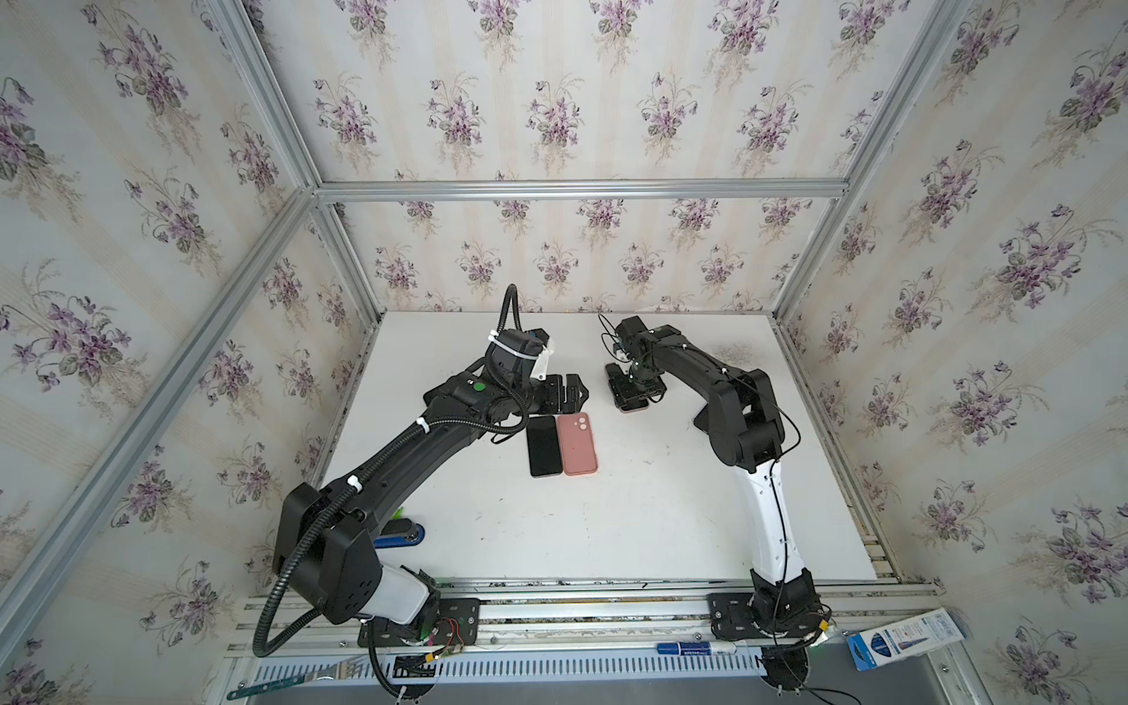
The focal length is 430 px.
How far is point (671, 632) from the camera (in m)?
0.738
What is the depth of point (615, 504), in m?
0.888
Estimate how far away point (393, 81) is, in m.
0.864
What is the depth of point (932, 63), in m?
0.784
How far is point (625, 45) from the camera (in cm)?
82.4
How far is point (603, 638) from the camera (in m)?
0.735
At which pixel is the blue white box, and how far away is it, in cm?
(875, 645), 71.4 cm
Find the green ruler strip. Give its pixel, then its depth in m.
(285, 681), 0.683 m
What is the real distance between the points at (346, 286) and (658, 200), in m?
0.834
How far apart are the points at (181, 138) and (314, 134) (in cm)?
32.1
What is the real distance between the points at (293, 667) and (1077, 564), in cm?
116.0
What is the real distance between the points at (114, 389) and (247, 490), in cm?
30.3
